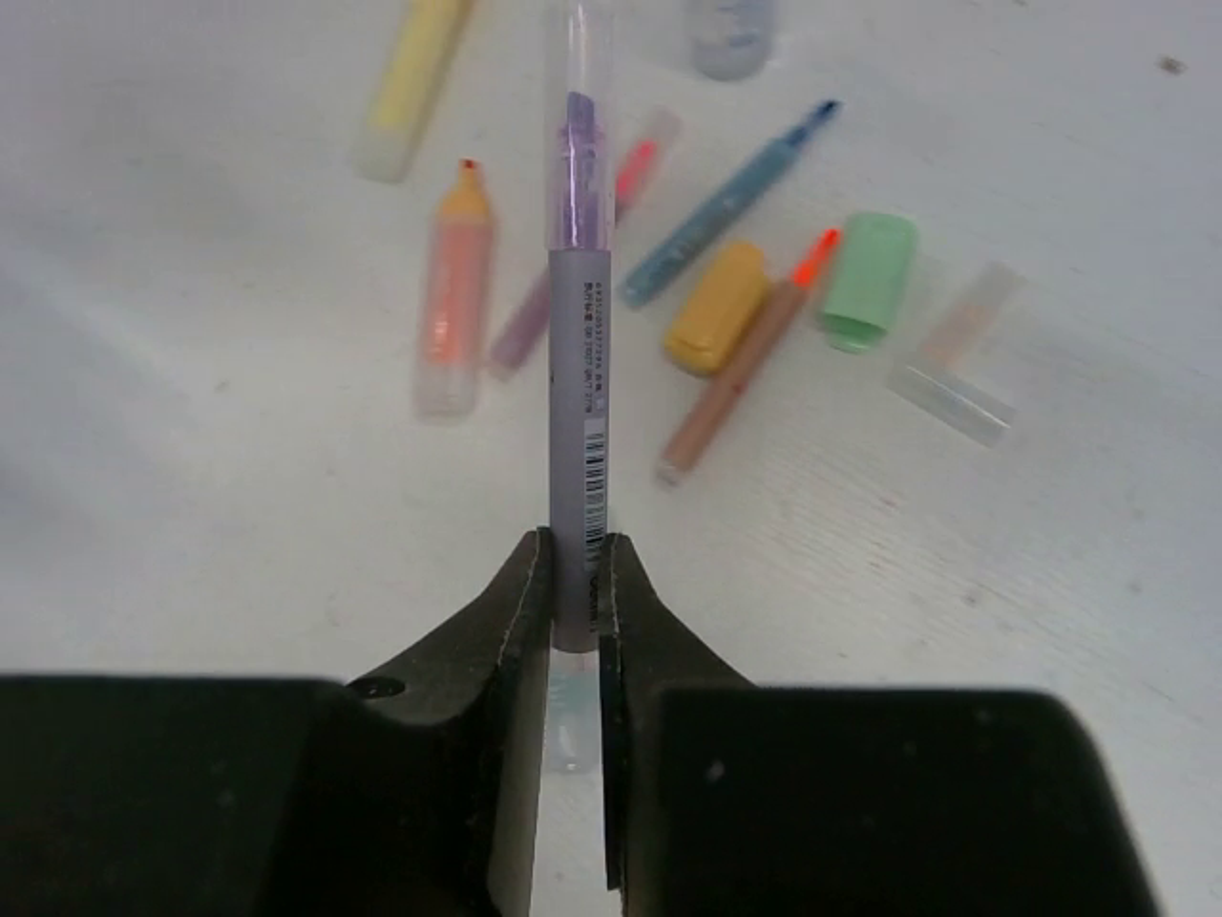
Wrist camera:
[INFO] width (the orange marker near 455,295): 2.3 cm
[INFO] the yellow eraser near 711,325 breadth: 2.2 cm
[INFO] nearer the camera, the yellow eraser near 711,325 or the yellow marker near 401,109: The yellow eraser
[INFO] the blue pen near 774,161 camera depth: 27.1 cm
